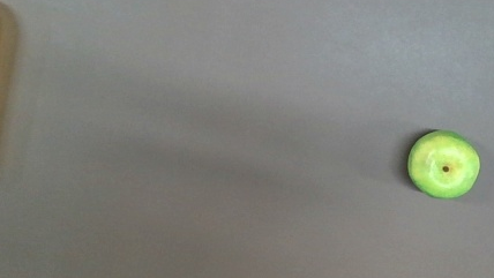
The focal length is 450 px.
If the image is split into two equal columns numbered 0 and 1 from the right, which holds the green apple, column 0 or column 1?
Column 0.
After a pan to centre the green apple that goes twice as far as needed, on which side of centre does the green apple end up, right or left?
Left.
